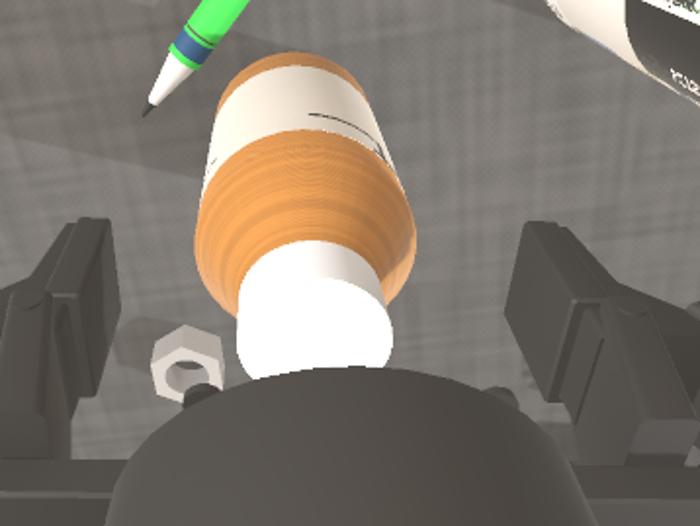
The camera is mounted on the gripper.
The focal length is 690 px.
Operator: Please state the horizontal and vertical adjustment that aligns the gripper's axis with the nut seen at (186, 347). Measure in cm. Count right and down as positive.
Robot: -3.9, +9.3
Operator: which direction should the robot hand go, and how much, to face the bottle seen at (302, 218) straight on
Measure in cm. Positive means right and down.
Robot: -0.2, -0.8
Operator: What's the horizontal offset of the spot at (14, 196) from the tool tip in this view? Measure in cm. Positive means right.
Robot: -9.8
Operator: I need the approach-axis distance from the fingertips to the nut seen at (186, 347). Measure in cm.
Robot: 8.0
